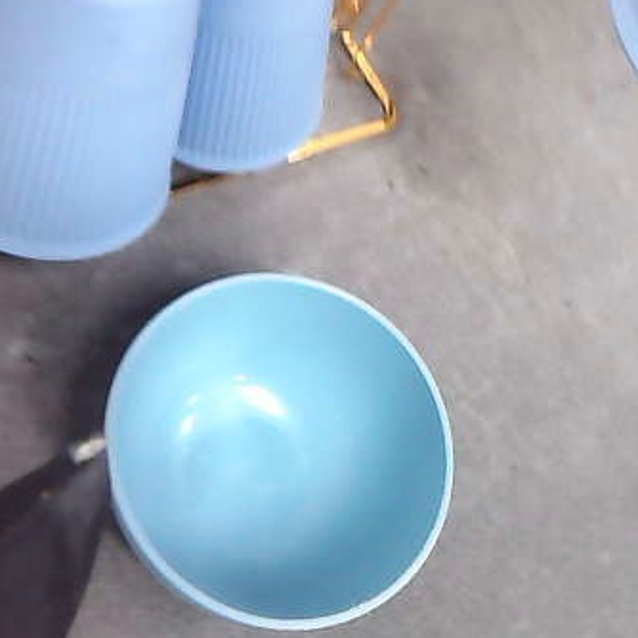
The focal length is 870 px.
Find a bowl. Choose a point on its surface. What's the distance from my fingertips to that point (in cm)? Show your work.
Where the fingertips would meet: at (431, 461), depth ≈ 12.3 cm
Bowl: at (277, 447), depth ≈ 33.5 cm
Forward = object depth - fingertip depth = 33.5 - 12.3 = 21.2 cm
Right of the fingertips ≈ -5.8 cm
Down from the fingertips ≈ 4.6 cm
Total distance = sqrt(forward^2 + right^2 + down^2) = sqrt(21.2^2 + (-5.8)^2 + 4.6^2) = 22.5 cm
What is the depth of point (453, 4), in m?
0.543
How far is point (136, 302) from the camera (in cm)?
34.9
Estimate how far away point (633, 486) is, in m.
0.420
